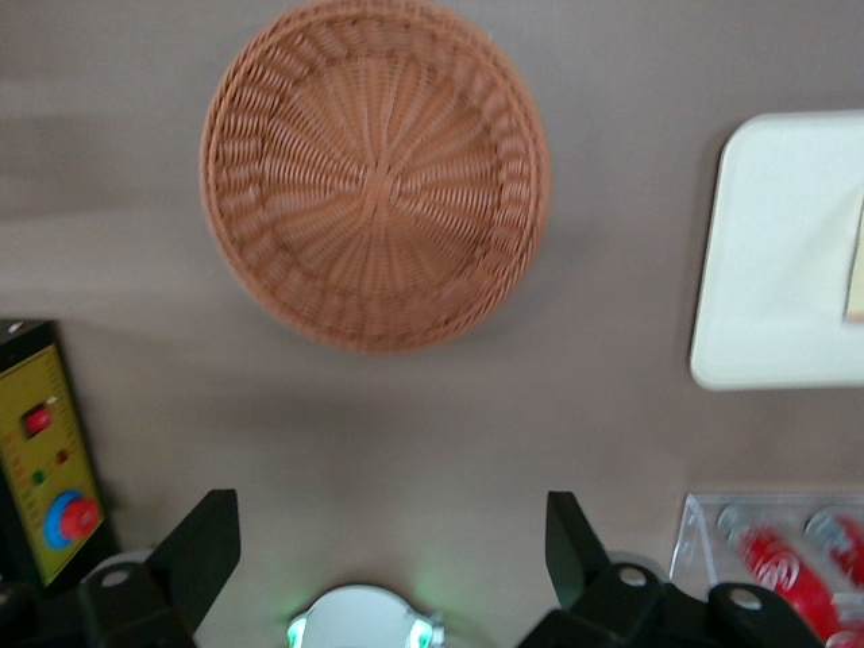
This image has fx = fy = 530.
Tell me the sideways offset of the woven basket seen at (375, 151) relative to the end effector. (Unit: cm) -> left 3.9 cm
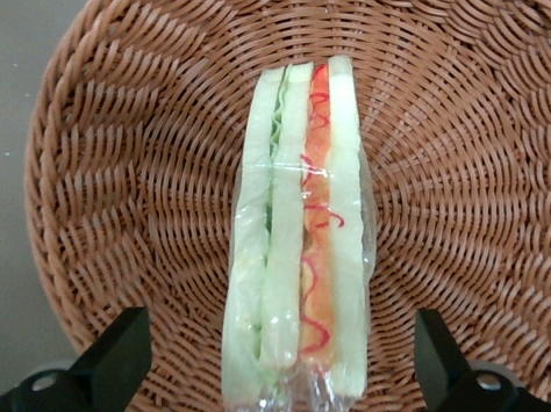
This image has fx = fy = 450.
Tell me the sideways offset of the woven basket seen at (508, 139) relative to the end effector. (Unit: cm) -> right 11.5 cm
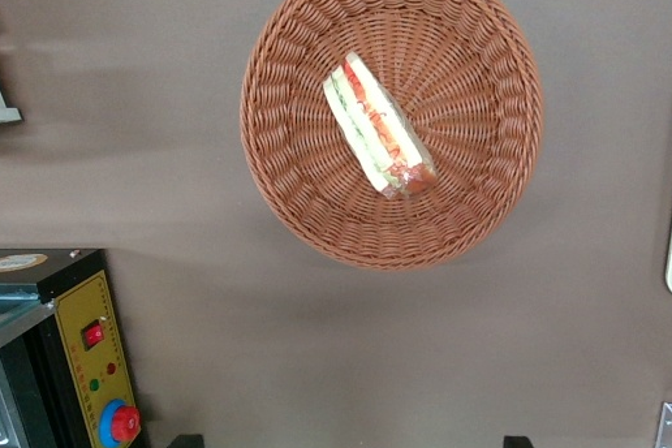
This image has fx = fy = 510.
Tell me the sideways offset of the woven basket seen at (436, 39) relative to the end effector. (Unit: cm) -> right 5.5 cm
